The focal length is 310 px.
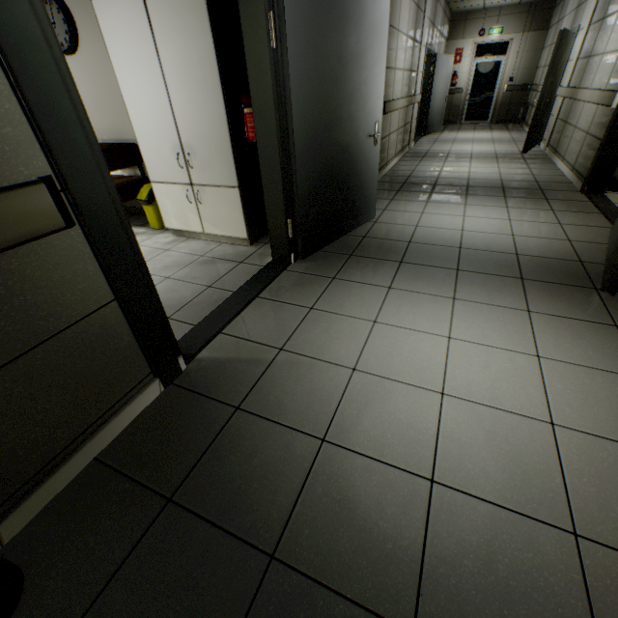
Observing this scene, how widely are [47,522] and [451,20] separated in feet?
51.1

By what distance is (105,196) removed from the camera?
1290 millimetres

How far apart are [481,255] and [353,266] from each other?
1.25 meters

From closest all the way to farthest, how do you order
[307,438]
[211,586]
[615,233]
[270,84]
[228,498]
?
[211,586], [228,498], [307,438], [270,84], [615,233]

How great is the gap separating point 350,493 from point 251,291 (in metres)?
1.75

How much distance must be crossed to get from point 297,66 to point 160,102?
58.0 inches

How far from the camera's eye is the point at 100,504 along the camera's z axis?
4.30 ft

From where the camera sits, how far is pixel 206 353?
2.05 meters

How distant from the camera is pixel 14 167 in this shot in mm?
1029

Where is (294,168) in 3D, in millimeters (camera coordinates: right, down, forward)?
(-116, -1166, 2564)

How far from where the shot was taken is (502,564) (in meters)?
1.08

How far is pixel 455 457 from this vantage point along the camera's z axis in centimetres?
140

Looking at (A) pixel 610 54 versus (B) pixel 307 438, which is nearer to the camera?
(B) pixel 307 438

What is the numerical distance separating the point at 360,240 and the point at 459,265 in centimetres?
105

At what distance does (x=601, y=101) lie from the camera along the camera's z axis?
432 cm

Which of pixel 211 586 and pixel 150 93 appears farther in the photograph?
pixel 150 93

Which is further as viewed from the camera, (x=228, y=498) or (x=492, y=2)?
(x=492, y=2)

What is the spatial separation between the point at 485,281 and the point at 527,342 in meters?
0.77

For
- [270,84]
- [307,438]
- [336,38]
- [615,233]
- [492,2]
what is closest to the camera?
[307,438]

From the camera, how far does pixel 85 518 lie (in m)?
1.27

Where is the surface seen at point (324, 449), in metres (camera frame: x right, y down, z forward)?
(0.08, 0.66, 1.46)

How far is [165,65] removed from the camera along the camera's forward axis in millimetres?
2678

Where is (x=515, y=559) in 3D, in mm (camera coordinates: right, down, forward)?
(727, 884, 1090)
